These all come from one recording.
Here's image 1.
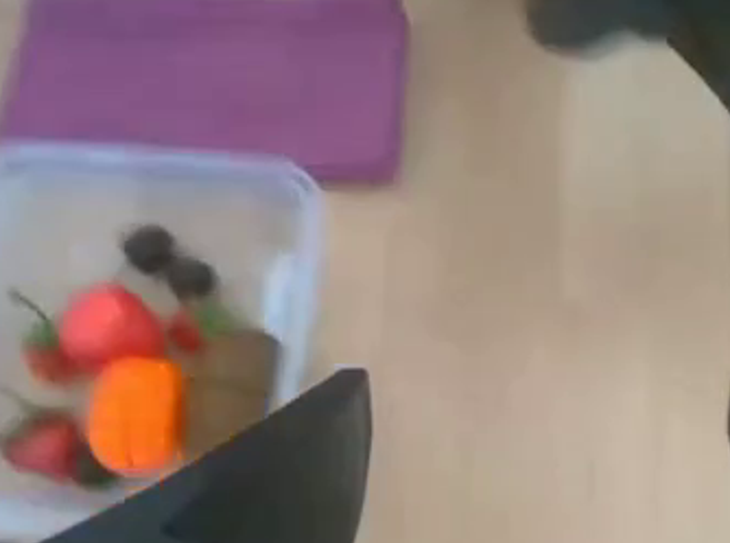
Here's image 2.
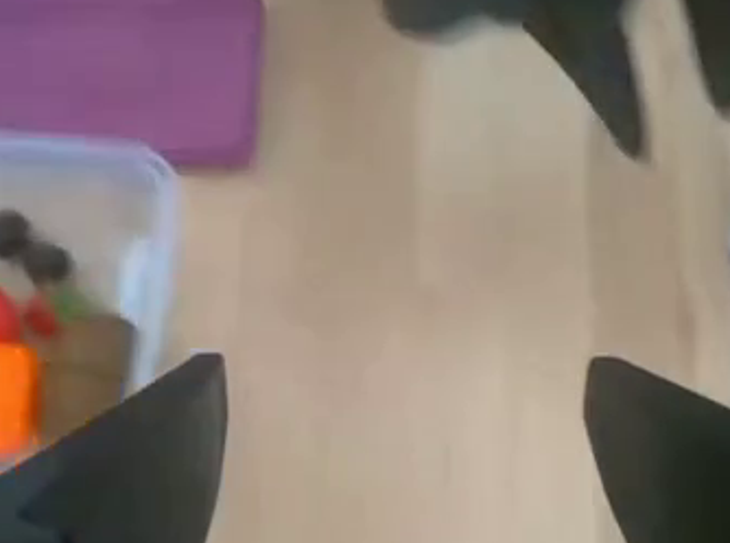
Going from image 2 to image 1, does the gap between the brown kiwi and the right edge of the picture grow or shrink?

Shrink

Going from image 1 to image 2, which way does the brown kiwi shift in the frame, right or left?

Left

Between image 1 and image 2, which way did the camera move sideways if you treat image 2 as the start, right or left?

Left

